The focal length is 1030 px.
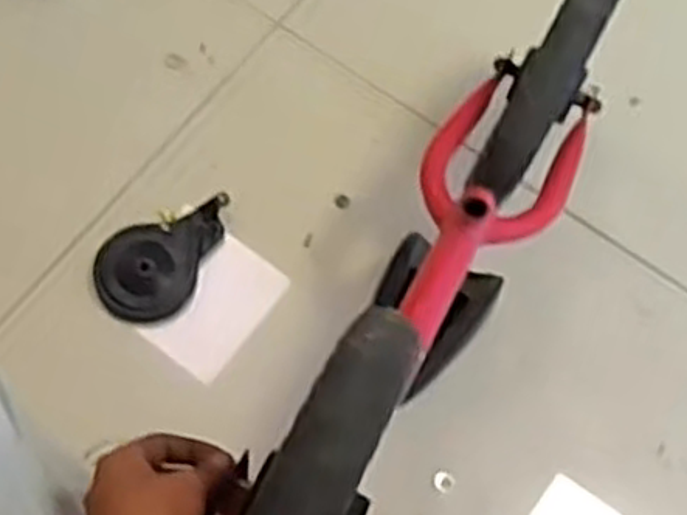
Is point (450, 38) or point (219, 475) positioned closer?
point (219, 475)

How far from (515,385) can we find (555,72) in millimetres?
332

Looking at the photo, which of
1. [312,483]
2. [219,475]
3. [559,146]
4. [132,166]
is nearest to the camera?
[312,483]

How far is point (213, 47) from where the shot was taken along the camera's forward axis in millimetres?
1197

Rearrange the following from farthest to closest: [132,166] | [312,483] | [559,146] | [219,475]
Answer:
[132,166] → [559,146] → [219,475] → [312,483]

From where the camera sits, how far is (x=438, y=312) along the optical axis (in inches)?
33.97

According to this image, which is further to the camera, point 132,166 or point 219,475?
point 132,166

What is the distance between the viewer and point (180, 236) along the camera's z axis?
1061mm

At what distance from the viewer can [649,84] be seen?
1232 mm

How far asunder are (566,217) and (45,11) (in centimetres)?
64.0

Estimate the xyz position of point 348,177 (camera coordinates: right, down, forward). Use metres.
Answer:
(0.004, -0.087, 1.130)

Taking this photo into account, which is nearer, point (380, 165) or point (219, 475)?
point (219, 475)

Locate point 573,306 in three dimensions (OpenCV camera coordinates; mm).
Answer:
(246, 53, 1126)

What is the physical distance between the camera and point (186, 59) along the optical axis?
3.893 feet

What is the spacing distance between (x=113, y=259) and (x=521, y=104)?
1.416 ft

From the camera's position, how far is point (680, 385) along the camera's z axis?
1.072m

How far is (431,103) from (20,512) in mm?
761

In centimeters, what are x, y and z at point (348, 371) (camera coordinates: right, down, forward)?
(0.2, 5.7, 51.6)

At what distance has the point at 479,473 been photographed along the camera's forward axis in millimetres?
1019

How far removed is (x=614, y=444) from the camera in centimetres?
104.1

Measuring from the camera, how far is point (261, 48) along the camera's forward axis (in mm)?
1201

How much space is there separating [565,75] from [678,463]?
15.95 inches

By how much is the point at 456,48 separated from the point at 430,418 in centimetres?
42.3
